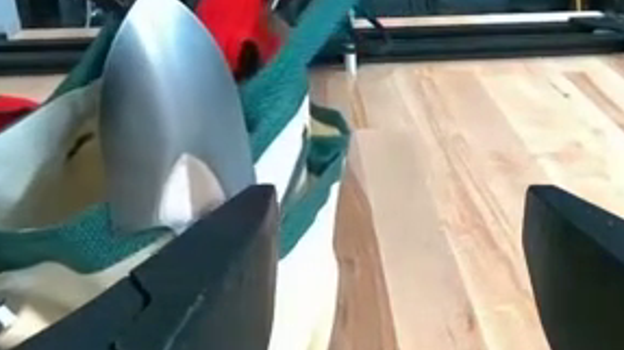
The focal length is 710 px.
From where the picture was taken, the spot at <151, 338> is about 6 centimeters away.
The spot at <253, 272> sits 9 centimeters from the camera.
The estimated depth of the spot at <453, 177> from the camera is 52 centimeters.
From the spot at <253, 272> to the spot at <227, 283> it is 1 centimeter.
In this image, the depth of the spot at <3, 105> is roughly 60 centimeters.
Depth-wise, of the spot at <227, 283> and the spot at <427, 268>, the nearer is the spot at <227, 283>.
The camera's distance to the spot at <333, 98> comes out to 67 centimeters.
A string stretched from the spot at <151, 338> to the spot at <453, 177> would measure 47 centimeters.
